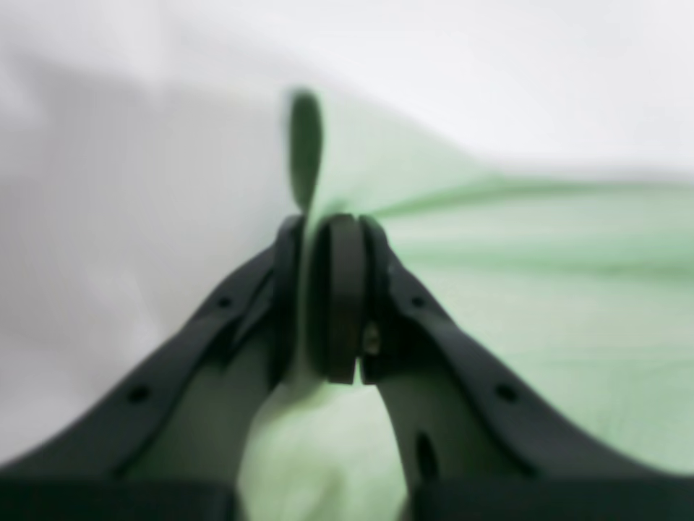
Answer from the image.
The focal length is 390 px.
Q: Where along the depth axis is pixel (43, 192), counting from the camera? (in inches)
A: 5.1
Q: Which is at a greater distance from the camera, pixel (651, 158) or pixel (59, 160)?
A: pixel (651, 158)
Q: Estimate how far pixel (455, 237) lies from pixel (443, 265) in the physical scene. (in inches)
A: 0.5
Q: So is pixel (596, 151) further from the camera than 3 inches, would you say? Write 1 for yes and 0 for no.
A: 1
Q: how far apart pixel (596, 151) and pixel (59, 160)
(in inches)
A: 8.4
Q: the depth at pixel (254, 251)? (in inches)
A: 5.8
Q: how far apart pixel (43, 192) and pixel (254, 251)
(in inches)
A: 2.9
